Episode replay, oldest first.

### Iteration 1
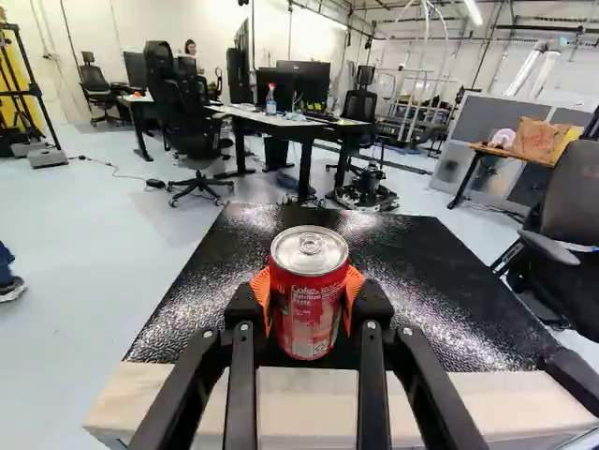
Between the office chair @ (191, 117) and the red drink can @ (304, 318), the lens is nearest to the red drink can.
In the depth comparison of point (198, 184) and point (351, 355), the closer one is point (351, 355).
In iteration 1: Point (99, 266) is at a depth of 4.4 feet.

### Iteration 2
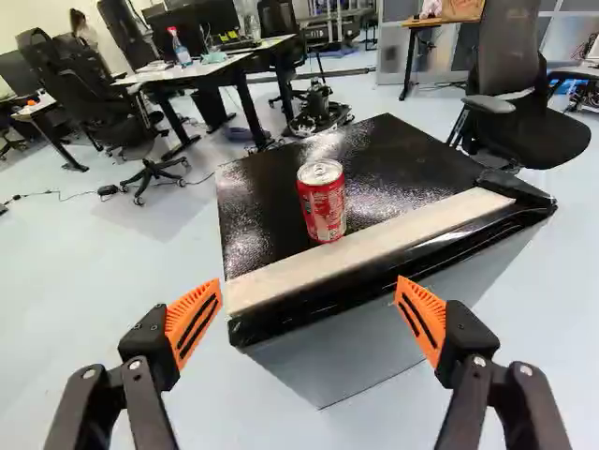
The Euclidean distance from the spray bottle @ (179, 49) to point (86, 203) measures 5.6 feet.

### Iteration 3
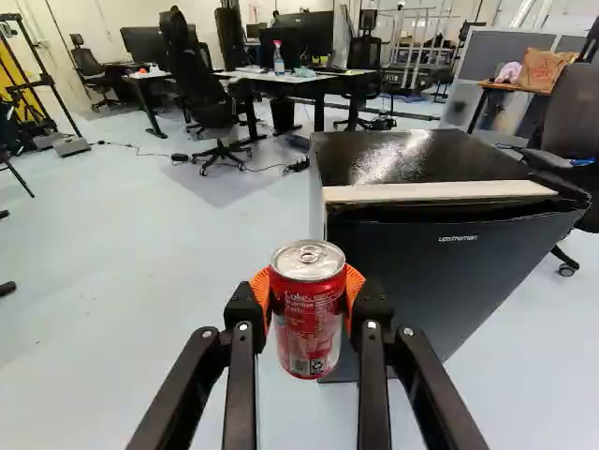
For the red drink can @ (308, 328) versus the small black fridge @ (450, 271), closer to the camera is the red drink can.
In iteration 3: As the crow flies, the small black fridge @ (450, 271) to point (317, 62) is 7.8 feet.
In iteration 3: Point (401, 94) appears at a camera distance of 16.8 feet.
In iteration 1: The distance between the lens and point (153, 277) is 4.3 feet.
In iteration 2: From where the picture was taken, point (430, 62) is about 9.0 feet away.
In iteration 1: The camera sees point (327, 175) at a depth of 10.6 feet.
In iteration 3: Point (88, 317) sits 3.5 feet from the camera.
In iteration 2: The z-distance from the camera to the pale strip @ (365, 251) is 1.0 feet.
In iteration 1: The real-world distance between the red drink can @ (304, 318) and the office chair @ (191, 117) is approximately 6.4 feet.
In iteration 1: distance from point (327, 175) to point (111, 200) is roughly 8.0 feet
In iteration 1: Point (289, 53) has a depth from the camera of 18.9 feet.
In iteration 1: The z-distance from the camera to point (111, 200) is 6.7 feet.
